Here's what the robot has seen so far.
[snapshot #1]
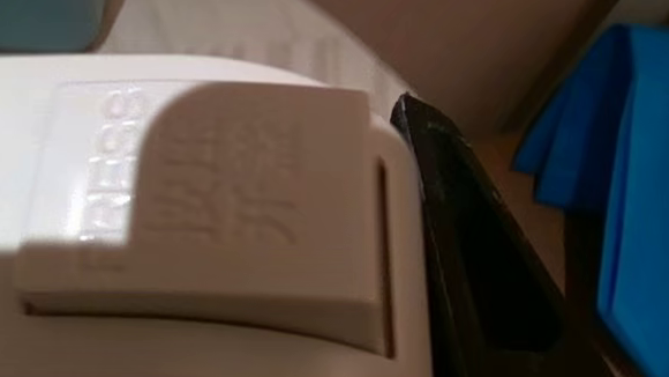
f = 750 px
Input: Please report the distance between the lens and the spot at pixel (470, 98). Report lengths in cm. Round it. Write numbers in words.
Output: sixty-nine centimetres
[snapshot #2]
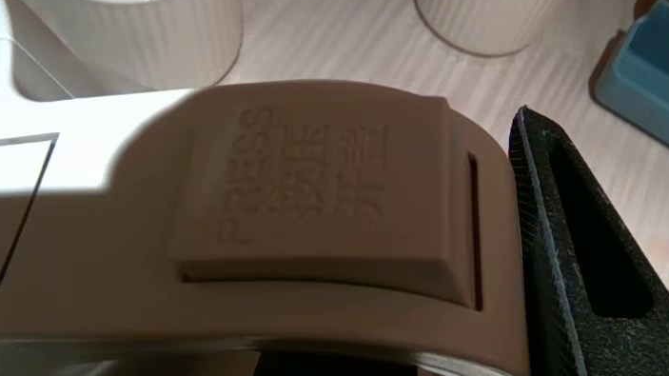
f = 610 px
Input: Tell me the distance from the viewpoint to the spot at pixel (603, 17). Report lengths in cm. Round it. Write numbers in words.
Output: forty centimetres
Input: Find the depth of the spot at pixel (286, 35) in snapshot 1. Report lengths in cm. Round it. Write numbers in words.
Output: thirty-three centimetres
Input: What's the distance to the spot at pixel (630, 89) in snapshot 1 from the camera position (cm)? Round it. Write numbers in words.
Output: fifty centimetres
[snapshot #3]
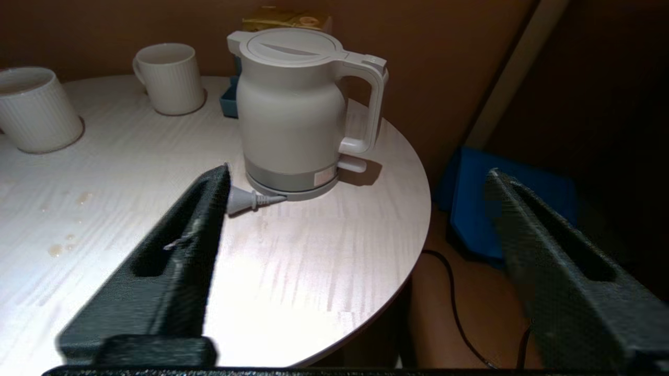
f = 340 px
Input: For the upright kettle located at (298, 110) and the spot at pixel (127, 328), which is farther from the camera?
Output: the upright kettle located at (298, 110)
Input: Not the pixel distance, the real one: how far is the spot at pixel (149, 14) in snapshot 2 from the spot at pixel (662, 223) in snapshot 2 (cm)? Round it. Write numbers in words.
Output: thirty centimetres
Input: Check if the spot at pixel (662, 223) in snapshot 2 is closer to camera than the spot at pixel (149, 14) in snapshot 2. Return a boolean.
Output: false
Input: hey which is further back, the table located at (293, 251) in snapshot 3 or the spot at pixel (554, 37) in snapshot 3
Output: the spot at pixel (554, 37) in snapshot 3
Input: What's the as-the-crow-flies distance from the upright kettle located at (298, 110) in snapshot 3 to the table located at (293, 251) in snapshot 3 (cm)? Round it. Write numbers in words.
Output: sixteen centimetres
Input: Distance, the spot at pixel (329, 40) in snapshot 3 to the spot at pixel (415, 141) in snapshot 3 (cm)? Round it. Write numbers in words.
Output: fifty-three centimetres
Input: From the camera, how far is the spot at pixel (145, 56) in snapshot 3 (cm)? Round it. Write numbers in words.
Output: fifty-seven centimetres
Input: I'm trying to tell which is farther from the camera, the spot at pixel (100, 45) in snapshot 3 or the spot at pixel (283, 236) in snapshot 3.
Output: the spot at pixel (100, 45) in snapshot 3
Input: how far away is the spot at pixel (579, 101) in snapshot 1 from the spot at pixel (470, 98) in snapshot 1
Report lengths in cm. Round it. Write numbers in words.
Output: fourteen centimetres
